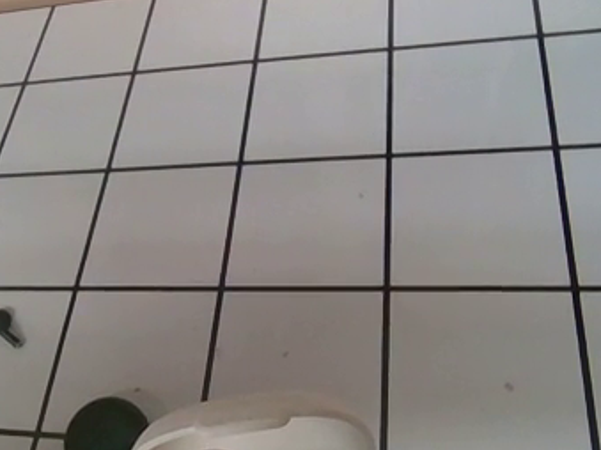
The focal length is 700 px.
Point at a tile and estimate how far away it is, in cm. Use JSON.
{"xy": [477, 220], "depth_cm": 41.5}
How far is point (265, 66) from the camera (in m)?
0.528
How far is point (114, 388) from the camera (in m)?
0.418
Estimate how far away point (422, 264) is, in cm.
40.9
